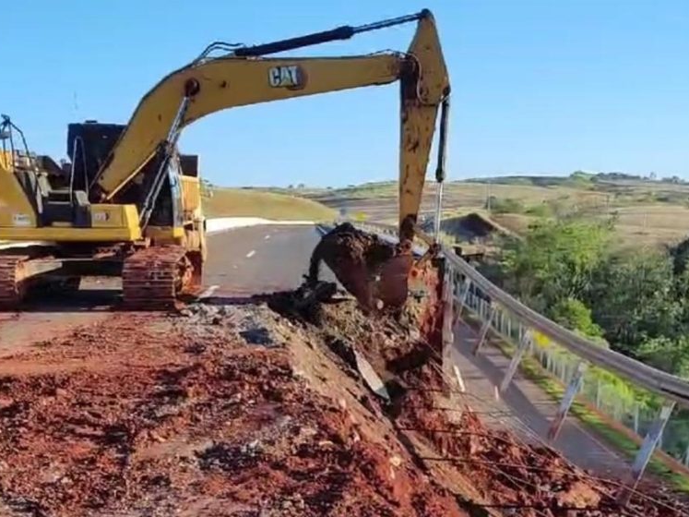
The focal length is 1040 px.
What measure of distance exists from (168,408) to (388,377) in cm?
464

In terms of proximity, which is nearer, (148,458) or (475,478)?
(148,458)

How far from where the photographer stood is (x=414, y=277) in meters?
14.9

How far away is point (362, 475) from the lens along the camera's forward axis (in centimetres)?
707

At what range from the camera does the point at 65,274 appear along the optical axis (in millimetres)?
17101

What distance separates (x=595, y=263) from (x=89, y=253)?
56.4 ft

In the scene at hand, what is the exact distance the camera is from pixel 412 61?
1556 centimetres

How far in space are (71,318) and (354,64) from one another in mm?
5704

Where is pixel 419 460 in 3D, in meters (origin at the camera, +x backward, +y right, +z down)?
(-8.81, 0.64, 1.72)

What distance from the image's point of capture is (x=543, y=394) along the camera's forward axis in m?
13.0

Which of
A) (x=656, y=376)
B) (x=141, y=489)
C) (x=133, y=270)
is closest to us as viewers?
(x=141, y=489)

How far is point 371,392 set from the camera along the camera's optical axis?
11530 mm

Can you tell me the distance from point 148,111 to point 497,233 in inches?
1315

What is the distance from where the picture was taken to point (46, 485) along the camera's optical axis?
686 cm

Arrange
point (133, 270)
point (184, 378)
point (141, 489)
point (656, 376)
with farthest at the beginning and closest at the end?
point (133, 270) > point (184, 378) > point (656, 376) > point (141, 489)

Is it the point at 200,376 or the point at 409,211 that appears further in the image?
the point at 409,211

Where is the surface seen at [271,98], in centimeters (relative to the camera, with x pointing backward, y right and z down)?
(-1654, -116, -255)

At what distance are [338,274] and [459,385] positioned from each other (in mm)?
3202

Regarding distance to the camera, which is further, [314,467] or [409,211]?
[409,211]

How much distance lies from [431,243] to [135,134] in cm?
522

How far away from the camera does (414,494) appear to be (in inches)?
285

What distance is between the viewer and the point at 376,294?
14810mm

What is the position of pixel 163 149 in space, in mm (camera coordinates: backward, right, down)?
(-16796, -2930, -1771)
